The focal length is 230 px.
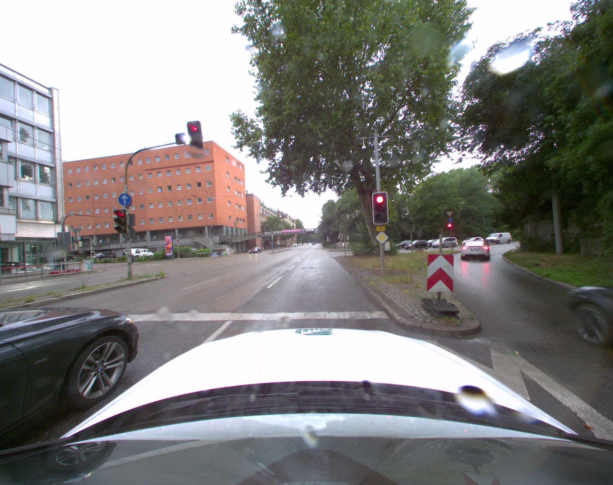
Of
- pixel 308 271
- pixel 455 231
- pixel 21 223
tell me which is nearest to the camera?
pixel 308 271

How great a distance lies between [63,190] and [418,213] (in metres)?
69.8

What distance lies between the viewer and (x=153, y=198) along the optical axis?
59.2 meters

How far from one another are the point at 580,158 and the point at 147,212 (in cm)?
7278

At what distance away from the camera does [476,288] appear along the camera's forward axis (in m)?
7.54

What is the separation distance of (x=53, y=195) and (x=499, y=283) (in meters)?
36.8

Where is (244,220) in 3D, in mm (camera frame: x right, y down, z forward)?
(-20675, -6320, 71939)

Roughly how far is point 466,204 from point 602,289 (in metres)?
64.0

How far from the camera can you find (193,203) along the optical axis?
57343 millimetres

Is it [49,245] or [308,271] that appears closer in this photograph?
[308,271]

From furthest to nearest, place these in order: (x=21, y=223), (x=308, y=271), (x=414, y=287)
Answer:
(x=21, y=223)
(x=308, y=271)
(x=414, y=287)

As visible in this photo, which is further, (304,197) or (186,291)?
(304,197)

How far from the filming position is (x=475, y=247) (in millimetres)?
17401

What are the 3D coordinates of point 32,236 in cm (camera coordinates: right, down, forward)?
(-2559, -41, 2108)

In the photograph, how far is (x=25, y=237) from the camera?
20.7m

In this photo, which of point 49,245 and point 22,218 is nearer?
point 22,218

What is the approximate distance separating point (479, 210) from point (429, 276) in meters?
66.6

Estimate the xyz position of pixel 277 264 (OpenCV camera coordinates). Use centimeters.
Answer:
(-265, 181, 1841)

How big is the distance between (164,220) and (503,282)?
67.5 m

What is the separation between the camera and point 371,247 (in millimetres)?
23388

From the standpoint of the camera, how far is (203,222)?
56.8m

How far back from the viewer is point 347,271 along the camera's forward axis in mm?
12237

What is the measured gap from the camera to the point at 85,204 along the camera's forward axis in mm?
62717
